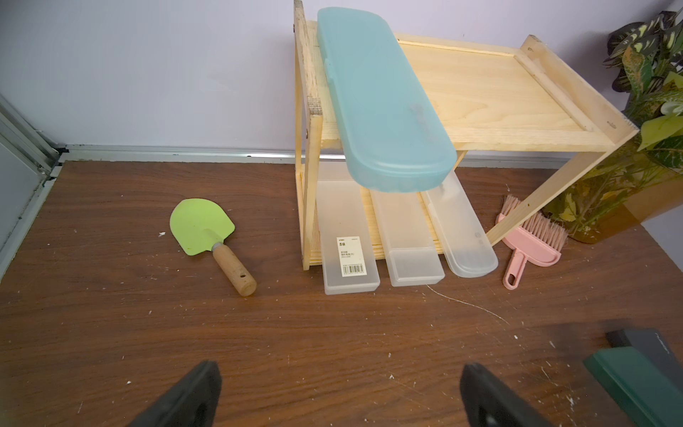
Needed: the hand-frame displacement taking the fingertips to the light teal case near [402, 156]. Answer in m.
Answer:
Right 0.038 metres / up 0.057 metres / forward 0.090 metres.
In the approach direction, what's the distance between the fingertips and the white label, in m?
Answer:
Approximately 0.214 metres.
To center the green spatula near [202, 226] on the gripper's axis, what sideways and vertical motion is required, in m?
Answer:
Left 0.205 metres / down 0.070 metres.
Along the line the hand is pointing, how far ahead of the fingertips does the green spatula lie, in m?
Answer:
Approximately 0.254 metres.
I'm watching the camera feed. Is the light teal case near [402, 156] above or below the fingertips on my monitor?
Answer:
Above.
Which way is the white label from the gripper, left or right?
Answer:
Right.
